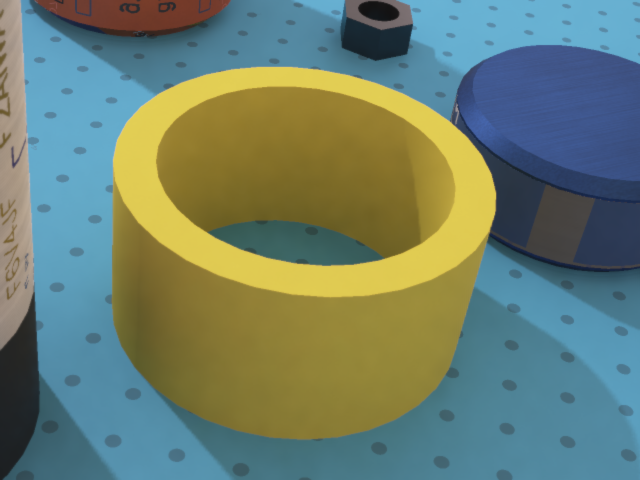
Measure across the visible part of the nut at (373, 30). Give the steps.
Physical size: about 2.7 cm
Edge pixels: (340, 30), (411, 30)
Apparent size = 411 - 340 = 71 px
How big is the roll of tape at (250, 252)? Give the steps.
Physical size: about 9.2 cm
Edge pixels: (112, 250), (482, 256)
Apparent size = sqrt((482 - 112)^2 + (256 - 250)^2) = 370 px
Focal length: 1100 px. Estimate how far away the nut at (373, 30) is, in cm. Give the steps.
Distance = focal length * physical size / apparent size = 1100 * 2.7 / 71 = 41.8 cm
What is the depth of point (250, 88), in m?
0.304
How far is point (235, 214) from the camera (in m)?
0.332
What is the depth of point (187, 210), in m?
0.316
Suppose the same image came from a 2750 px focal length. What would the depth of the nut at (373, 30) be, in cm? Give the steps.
Distance = focal length * physical size / apparent size = 2750 * 2.7 / 71 = 104.6 cm
